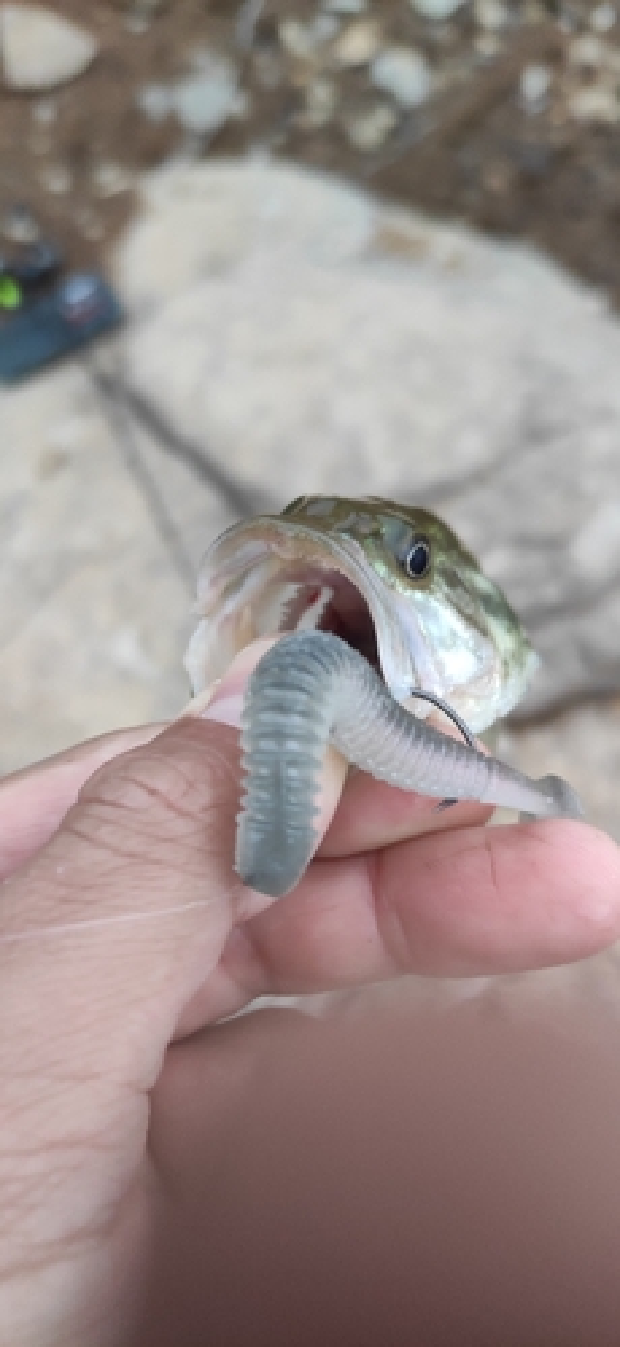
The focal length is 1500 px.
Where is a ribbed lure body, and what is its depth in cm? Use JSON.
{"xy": [365, 736], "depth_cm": 18.2}
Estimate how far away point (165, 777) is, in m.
0.18
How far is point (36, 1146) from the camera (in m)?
0.17
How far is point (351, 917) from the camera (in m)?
0.23
